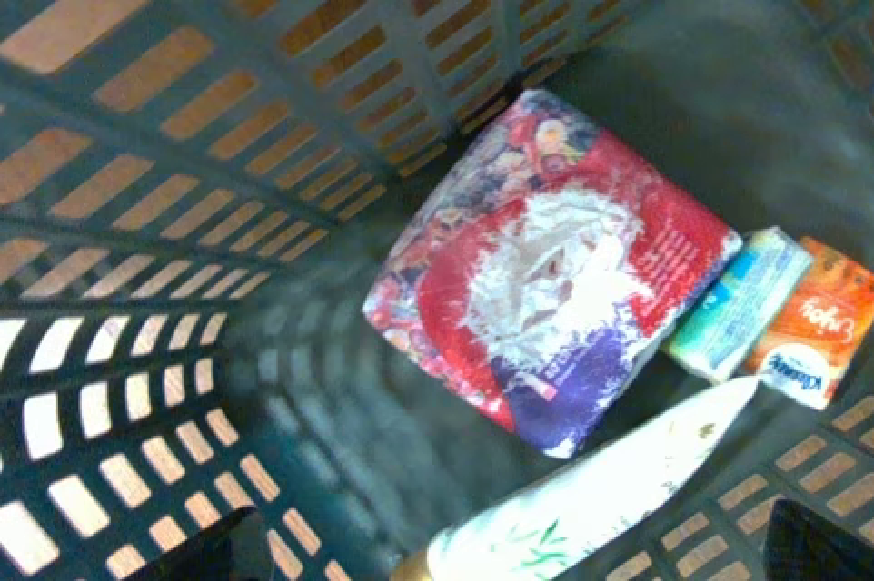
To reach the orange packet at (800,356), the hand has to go right.
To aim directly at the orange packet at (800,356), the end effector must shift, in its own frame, down.
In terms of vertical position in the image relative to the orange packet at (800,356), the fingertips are further down.
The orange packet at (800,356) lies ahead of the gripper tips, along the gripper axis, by 7.4 in.
